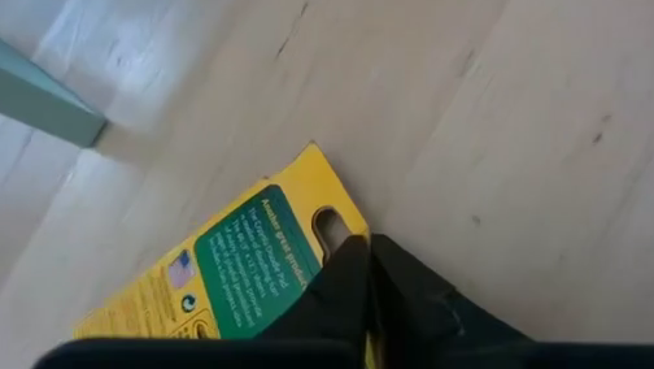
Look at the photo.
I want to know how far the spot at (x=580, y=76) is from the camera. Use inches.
4.1in.

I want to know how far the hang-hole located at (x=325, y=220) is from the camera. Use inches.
4.7in.

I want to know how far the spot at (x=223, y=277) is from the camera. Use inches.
4.8in.

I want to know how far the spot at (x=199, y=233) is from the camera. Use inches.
5.1in.

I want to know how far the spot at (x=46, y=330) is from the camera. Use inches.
6.6in.

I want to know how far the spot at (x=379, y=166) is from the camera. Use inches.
4.8in.

